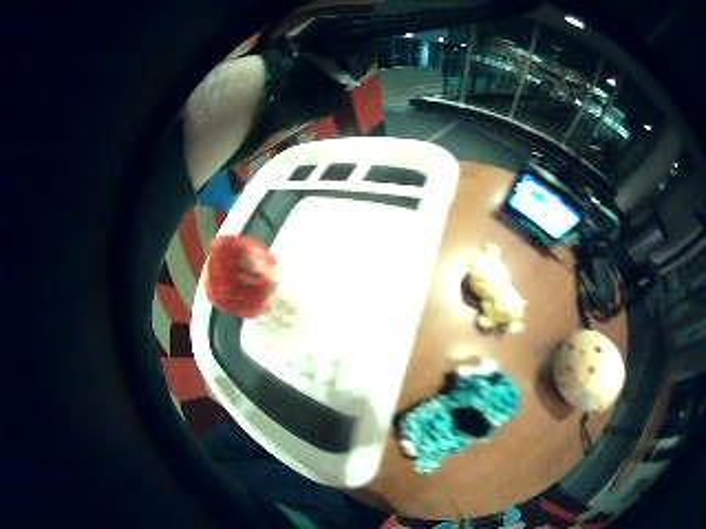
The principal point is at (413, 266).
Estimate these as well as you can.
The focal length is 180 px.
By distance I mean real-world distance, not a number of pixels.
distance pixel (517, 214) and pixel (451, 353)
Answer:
10.1 in.
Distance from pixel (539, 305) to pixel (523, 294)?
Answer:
1.3 in.
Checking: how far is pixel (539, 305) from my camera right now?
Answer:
9.2 in.
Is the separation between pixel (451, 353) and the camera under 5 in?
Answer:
No.
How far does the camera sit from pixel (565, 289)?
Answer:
9.4 in.
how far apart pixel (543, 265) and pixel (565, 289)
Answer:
2.4 in.
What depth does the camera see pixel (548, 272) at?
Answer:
10.0 in.
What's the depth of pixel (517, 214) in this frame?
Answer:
11.1 in.
